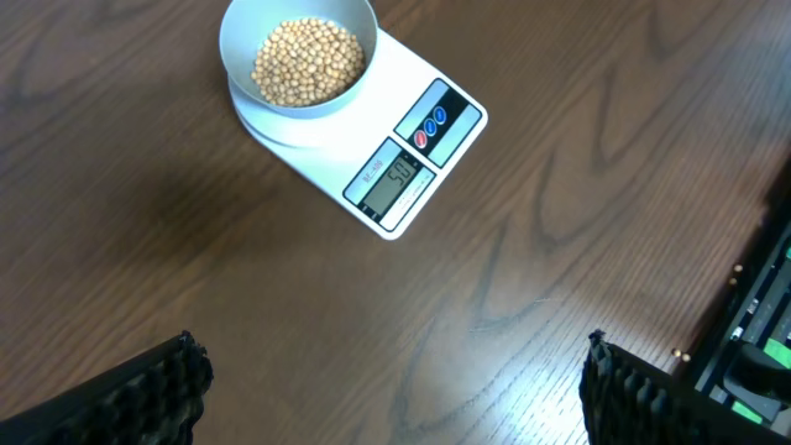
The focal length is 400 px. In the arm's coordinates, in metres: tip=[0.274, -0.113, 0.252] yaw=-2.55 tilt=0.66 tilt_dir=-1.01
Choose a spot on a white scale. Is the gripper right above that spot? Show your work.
White scale: at (377, 152)
Where the gripper would land: (390, 322)
Offset right in the picture ~ -0.013 m
Offset up in the picture ~ 0.146 m
Picture right, in the arm's axes = (cos(yaw), sin(yaw)) = (cos(-2.55), sin(-2.55)) = (-0.830, -0.558)
Picture up, in the arm's axes = (-sin(yaw), cos(yaw)) = (0.558, -0.830)
Move = offset right * picture right + offset up * picture up = -0.013 * (-0.830, -0.558) + 0.146 * (0.558, -0.830) = (0.092, -0.114) m
Goal = tip + move = (0.274, -0.113) + (0.092, -0.114) = (0.366, -0.227) m
Length of the move = sqrt(0.092**2 + (-0.114)**2) = 0.146 m
Lined up (within 0.02 m)? 0.146 >= 0.02, so no
